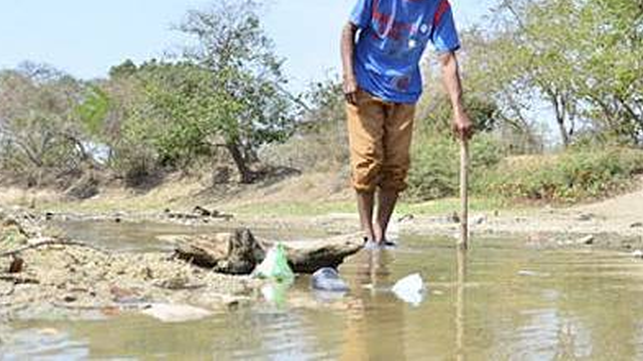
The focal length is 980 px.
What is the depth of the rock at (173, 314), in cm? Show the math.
Endpoints: (141, 312), (213, 312)
True size: about 22.5 cm
Size in the image = 213 - 141 = 72 px
Depth = focal length * true size / size in the image = 980 * 22.5 / 72 = 306.2 cm
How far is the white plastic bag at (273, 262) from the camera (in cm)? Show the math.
Endpoints: (251, 274), (295, 274)
True size: about 19.2 cm
Size in the image = 295 - 251 = 44 px
Depth = focal length * true size / size in the image = 980 * 19.2 / 44 = 427.6 cm
